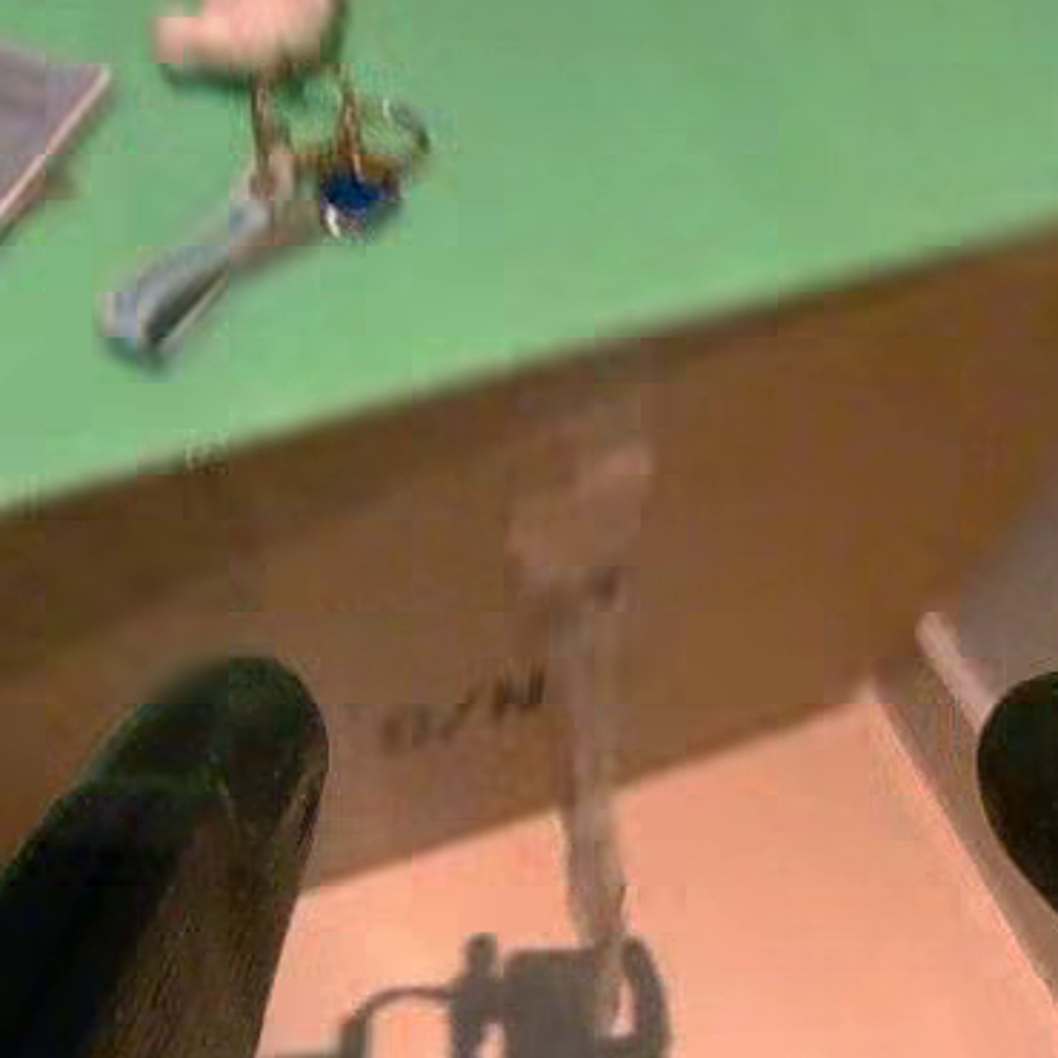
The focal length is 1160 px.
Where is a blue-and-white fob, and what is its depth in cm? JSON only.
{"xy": [238, 241], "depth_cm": 25.8}
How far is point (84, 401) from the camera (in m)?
0.24
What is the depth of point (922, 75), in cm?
29.4
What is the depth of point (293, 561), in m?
0.31
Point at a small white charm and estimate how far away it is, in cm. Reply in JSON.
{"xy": [250, 18], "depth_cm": 27.2}
